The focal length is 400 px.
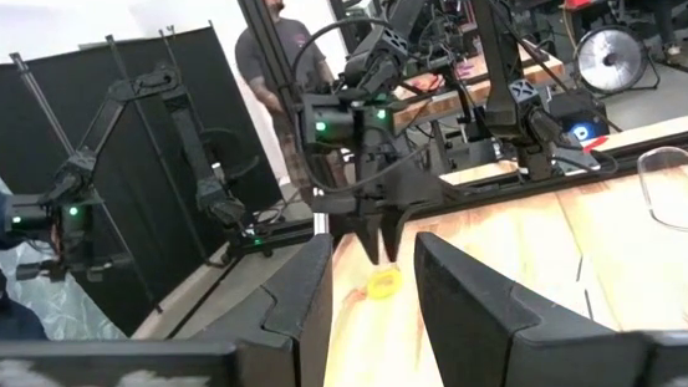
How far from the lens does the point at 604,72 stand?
327.3cm

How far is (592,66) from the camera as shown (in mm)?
3299

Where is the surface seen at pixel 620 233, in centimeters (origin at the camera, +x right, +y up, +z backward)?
(33.6, -4.8, -48.9)

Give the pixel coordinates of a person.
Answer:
(301, 54)

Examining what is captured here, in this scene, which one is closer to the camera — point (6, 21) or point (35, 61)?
point (35, 61)

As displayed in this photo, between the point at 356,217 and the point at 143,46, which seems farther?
the point at 143,46

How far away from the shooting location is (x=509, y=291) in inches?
2.89

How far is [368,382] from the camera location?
423 millimetres

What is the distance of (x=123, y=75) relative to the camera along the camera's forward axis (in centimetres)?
274.9

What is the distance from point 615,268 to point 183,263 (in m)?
2.982

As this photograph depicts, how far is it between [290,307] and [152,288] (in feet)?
9.931

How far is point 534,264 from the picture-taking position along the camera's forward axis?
49.8cm

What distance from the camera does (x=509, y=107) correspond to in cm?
60.0

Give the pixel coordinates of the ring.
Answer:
[381,284]

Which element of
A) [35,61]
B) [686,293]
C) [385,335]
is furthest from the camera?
[35,61]

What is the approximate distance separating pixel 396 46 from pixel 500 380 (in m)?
0.492

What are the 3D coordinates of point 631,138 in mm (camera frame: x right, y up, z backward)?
(491, 94, -683)

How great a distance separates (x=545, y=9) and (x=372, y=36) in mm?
3983

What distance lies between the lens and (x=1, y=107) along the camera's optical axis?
2046mm
